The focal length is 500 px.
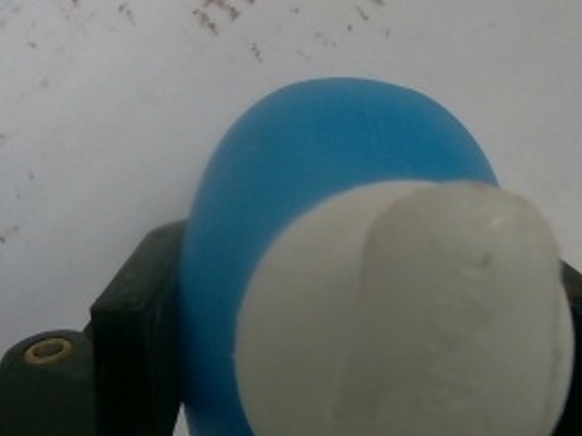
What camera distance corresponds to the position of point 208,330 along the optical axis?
0.08 meters

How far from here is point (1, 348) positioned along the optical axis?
0.739 ft

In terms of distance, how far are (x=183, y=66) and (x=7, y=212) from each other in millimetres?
105

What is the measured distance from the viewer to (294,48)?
0.23 m

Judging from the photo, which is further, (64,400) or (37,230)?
(37,230)

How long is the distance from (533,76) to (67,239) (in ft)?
0.77

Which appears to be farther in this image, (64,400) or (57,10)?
(57,10)

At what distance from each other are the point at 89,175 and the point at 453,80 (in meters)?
0.18

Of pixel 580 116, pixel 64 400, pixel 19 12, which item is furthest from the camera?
pixel 580 116

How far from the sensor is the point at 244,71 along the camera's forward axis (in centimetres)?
23.1

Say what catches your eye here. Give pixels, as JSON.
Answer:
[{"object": "bottle", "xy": [337, 291]}]

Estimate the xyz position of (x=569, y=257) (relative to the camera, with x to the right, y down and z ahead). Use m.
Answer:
(0.138, 0.020, 0.244)

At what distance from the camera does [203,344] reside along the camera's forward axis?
3.04 inches

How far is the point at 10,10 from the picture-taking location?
0.22 metres

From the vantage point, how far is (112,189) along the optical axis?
0.23 m

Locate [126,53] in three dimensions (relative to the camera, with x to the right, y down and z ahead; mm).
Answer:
(-76, -76, 226)

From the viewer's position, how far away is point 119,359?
72 mm
